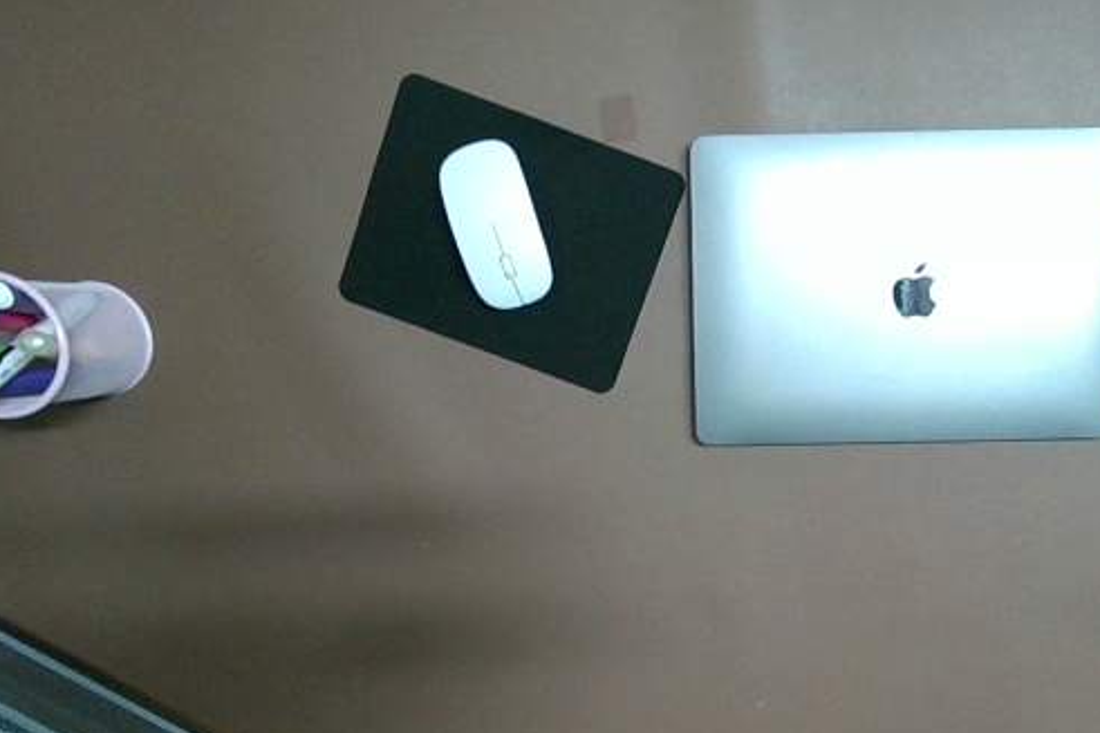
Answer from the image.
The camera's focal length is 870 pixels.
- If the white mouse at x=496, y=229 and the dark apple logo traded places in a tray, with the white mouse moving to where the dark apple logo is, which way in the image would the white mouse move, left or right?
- Right.
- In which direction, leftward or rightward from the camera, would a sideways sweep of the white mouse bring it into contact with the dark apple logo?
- Rightward.
